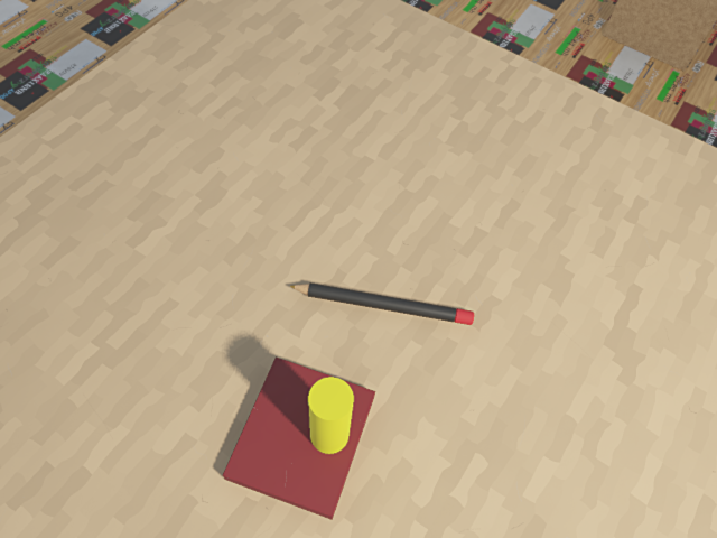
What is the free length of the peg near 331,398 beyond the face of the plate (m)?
approx. 0.064 m
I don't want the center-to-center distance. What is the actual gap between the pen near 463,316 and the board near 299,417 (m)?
approx. 0.052 m
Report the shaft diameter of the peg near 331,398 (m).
approx. 0.023 m
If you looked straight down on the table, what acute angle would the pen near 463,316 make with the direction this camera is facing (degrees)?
approx. 85 degrees
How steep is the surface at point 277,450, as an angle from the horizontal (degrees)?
approx. 0 degrees
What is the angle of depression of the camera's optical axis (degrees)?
approx. 59 degrees
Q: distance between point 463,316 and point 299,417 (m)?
approx. 0.131 m
